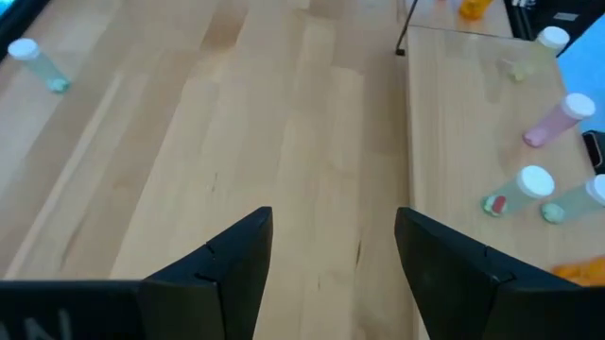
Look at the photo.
Horizontal centring requires the white-capped pink bottle at (574, 109) to move toward the left.
The way the white-capped pink bottle at (574, 109) must go, vertically in the frame, to land at the white cap at (534, 178) is down.
From the camera's view, the hand is located, with respect to the white cap at (534, 178), on the left.
To get the small white-capped bottle at (580, 202) to the position of the white cap at (534, 178), move it in camera terms 5.1 centimeters to the left, 2.1 centimeters up and 1.5 centimeters back.
